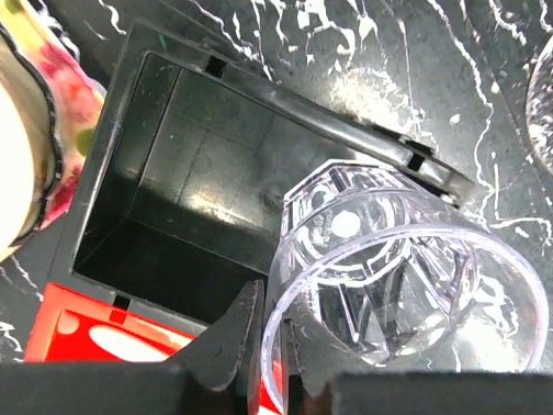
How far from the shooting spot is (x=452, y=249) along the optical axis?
0.523ft

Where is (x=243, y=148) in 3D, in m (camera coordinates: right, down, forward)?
(-0.019, -0.034, 0.251)

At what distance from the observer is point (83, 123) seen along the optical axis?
9.68 inches

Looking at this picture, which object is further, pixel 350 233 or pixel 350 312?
pixel 350 312

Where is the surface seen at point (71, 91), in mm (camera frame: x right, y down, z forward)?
(-113, -64, 239)

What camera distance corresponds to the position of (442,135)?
25.5 centimetres

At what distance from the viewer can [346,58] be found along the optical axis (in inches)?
9.50

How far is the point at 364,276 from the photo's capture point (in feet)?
0.590

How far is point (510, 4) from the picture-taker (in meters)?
0.235

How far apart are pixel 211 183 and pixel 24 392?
22.8 cm

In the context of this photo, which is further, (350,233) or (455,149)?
(455,149)

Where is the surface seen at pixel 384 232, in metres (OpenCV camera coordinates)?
(0.028, 0.006, 0.109)

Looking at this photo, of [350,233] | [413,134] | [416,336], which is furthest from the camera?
[413,134]

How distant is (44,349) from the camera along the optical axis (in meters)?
0.197

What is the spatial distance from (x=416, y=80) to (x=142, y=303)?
0.622 feet

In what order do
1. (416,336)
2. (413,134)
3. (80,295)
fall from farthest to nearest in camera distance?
(413,134), (80,295), (416,336)

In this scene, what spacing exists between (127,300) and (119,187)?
0.057 m

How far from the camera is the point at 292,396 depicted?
0.072 meters

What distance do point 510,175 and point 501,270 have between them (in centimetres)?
15.5

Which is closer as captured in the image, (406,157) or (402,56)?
(406,157)

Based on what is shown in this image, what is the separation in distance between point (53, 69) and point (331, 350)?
0.742 ft

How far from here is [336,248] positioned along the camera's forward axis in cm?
11.0
